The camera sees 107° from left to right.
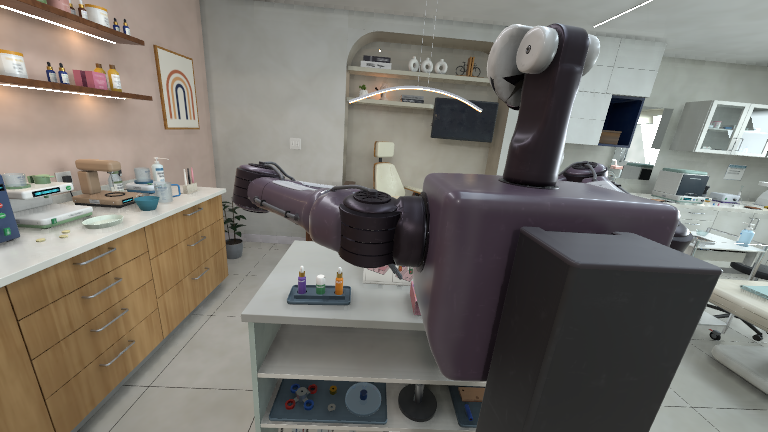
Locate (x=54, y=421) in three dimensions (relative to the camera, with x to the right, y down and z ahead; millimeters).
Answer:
(-1313, 819, 1144)

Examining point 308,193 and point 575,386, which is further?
point 308,193

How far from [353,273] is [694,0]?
3184 millimetres

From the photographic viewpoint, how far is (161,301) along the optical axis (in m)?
1.70

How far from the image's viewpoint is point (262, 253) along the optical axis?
3200 millimetres

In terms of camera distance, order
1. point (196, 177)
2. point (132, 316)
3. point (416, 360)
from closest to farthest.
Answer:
point (416, 360)
point (132, 316)
point (196, 177)

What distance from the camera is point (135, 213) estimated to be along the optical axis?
1.58 meters

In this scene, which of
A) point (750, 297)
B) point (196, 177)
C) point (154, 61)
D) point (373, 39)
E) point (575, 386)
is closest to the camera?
point (575, 386)

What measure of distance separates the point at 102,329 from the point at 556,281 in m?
1.81

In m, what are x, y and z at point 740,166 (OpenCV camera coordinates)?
(4.757, -0.661, 3.832)

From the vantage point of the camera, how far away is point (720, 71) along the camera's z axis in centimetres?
348.6

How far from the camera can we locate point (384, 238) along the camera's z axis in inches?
15.97

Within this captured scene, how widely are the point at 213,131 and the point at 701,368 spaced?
15.289 feet

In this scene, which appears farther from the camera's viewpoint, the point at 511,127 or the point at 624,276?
the point at 511,127

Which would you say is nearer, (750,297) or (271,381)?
(271,381)

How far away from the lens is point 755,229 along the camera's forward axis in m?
3.45

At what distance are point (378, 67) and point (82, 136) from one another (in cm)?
249.2

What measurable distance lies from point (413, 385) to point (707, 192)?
5215mm

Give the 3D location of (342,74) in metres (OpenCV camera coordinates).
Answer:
(-0.430, -1.467, 2.977)

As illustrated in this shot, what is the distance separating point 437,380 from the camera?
0.96 meters

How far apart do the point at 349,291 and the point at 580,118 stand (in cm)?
342.8

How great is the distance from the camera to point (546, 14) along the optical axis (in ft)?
8.39

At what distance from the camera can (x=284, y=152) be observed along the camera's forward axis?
10.472ft
